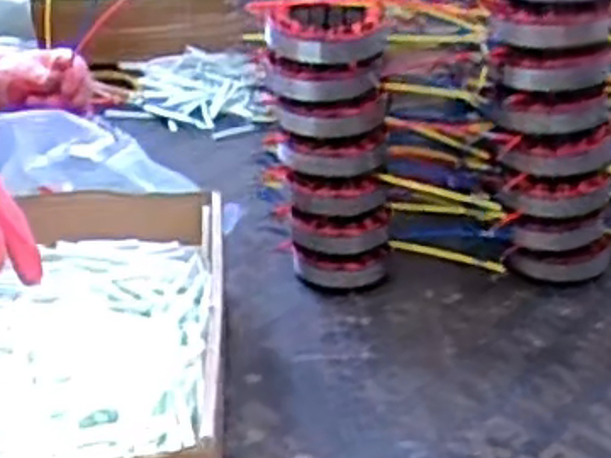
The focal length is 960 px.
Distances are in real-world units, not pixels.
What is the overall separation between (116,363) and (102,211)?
19.7cm

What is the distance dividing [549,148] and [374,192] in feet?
0.45

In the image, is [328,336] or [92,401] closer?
[92,401]

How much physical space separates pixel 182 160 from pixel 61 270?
1.067 ft

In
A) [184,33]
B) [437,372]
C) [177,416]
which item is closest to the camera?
[177,416]

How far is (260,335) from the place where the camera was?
2.477 feet

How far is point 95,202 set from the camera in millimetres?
759

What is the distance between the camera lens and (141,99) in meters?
1.14

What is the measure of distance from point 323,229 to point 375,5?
17.5 centimetres

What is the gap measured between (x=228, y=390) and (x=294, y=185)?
17.9cm

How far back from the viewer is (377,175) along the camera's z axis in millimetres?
759

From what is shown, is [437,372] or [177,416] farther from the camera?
[437,372]

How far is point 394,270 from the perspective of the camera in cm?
82.6

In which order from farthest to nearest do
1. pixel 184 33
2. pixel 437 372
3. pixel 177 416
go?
1. pixel 184 33
2. pixel 437 372
3. pixel 177 416

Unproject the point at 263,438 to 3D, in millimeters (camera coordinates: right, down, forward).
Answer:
(-28, 141, 635)

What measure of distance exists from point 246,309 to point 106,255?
12.2cm

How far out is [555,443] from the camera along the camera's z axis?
0.62 meters

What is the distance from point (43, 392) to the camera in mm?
571

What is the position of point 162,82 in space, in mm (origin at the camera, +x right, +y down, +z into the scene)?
(-173, -175, 1182)

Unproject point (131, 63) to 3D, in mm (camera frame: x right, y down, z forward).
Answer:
(-219, -206, 1236)

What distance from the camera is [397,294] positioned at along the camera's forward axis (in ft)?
2.60

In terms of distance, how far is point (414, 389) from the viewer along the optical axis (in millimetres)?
683

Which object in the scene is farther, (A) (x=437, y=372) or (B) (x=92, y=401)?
(A) (x=437, y=372)
